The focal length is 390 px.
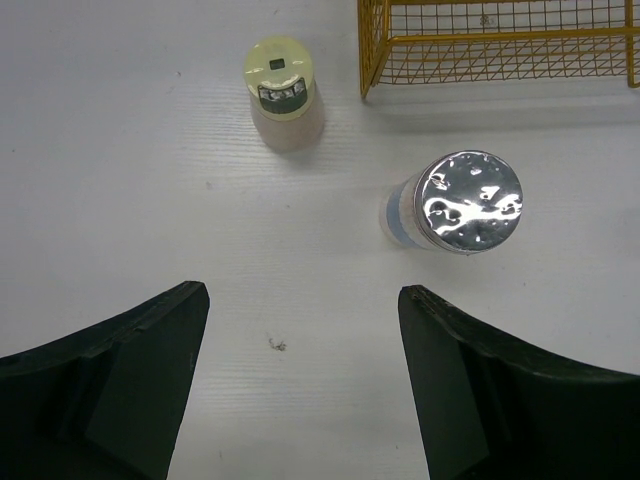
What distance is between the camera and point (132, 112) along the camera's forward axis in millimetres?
359

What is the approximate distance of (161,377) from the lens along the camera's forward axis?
10.8 cm

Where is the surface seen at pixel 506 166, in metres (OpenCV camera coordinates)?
(0.105, -0.044, 0.213)

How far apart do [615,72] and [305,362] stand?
1.294 ft

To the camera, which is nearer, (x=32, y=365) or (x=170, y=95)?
(x=32, y=365)

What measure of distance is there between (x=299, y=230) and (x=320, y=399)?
6.24 inches

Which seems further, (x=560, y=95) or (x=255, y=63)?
(x=560, y=95)

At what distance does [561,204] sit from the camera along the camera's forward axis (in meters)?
0.361

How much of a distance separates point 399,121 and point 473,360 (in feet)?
1.034

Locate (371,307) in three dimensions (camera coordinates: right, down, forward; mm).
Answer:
(51, 57, 362)

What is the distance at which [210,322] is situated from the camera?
0.362m

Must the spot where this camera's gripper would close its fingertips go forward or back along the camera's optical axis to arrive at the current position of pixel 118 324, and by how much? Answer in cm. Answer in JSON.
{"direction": "back", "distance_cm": 5.3}

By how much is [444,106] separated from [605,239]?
0.196 metres

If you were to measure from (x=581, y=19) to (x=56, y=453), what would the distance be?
0.477 meters

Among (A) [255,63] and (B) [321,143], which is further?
(B) [321,143]

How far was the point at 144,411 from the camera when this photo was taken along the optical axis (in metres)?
0.097

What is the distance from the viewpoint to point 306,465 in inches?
14.33

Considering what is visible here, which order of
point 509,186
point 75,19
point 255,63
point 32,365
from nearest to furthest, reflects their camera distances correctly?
point 32,365 → point 509,186 → point 255,63 → point 75,19

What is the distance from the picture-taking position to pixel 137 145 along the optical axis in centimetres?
35.9

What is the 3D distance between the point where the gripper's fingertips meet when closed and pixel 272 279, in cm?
21.5

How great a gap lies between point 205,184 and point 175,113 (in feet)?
0.234

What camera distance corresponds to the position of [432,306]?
0.114 m

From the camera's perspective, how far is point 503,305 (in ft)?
1.189

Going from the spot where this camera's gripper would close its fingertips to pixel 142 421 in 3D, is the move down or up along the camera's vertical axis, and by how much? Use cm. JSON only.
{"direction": "down", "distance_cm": 2.7}

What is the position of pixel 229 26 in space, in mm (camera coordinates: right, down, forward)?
(-80, -203, 358)

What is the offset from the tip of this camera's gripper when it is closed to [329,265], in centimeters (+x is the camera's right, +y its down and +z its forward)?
(1.8, 0.1, 21.2)

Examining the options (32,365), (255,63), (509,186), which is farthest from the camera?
(255,63)
